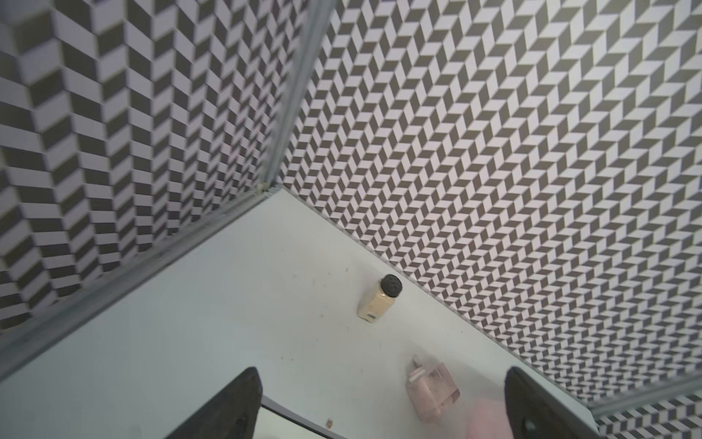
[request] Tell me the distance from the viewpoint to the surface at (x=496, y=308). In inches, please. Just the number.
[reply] 27.0
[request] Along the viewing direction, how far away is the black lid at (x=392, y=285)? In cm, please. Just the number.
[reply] 47.1
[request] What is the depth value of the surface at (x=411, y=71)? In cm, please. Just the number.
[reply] 45.9
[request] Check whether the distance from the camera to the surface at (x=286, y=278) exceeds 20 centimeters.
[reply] Yes.
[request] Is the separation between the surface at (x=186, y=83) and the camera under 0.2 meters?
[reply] No.
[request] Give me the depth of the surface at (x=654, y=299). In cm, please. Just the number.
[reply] 56.5
